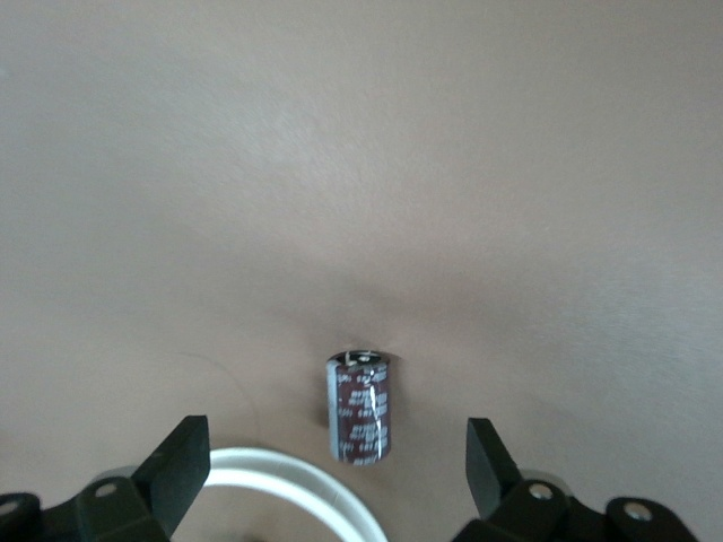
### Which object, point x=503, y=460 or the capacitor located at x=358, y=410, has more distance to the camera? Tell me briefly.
Probably the capacitor located at x=358, y=410.

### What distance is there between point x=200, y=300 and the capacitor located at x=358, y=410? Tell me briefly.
Straight line: 4.0 inches.

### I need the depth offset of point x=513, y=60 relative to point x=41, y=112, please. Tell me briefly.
Just about -1.2 inches.

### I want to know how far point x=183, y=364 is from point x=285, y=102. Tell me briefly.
Estimated: 5.8 inches.

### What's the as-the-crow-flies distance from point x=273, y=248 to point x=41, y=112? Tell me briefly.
Straight line: 5.6 inches.

